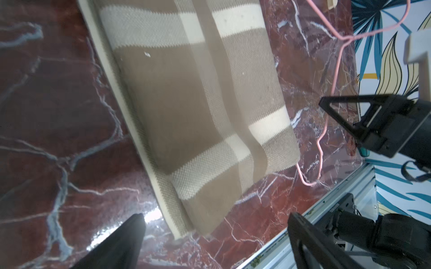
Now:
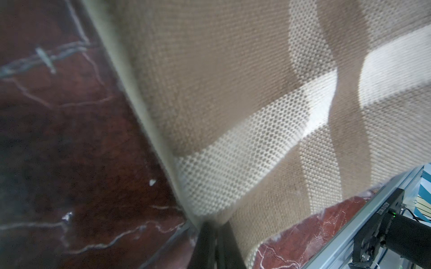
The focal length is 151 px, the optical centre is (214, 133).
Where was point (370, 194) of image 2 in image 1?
[318, 195]
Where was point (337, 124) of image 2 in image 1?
[255, 145]
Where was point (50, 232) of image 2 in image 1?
[133, 193]
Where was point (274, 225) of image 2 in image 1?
[230, 197]
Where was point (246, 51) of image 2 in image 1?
[207, 119]
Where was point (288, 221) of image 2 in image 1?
[237, 195]
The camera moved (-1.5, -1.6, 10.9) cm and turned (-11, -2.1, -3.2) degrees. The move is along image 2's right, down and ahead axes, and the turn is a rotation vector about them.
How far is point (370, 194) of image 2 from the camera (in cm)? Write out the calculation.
In image 1: (318, 195)
Lens distortion: small
Corrected for the turn = (318, 195) rotated by (11, 2.1, 3.2) degrees = (317, 170)
Disparity in x = 317 − 370 = -53 px
Pixels from centre = 317 − 214 = 103 px
Depth = (focal length × move right − pixels from centre × move ahead) / disparity = (151 × (-1.5) − 103 × 10.9) / (-53) = (-226.5 − 1122.7) / (-53) = -1349.2 / (-53) = 25.5 cm
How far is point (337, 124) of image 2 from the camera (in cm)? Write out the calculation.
In image 1: (255, 145)
Lens distortion: small
Corrected for the turn = (255, 145) rotated by (11, 2.1, 3.2) degrees = (261, 118)
Disparity in x = 261 − 337 = -76 px
Pixels from centre = 261 − 214 = 47 px
Depth = (focal length × move right − pixels from centre × move ahead) / disparity = (151 × (-1.5) − 47 × 10.9) / (-76) = (-226.5 − 512.3) / (-76) = -738.8 / (-76) = 9.7 cm
